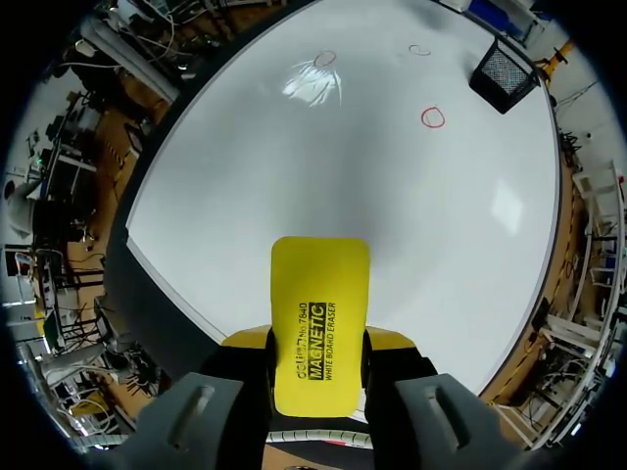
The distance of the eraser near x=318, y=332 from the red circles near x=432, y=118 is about 246 mm.
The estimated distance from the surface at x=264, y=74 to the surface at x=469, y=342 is 428 mm.
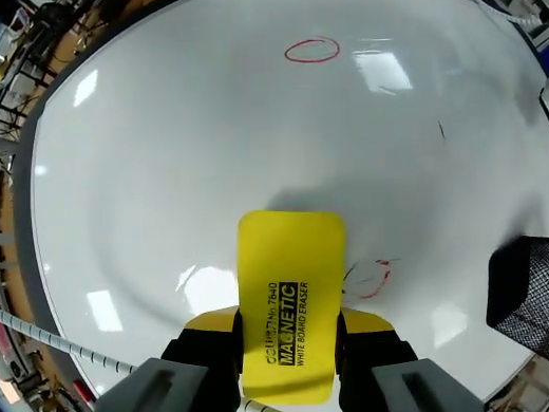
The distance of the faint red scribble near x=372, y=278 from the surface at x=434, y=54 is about 203 mm.
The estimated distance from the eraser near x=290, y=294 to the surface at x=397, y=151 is 110 mm.
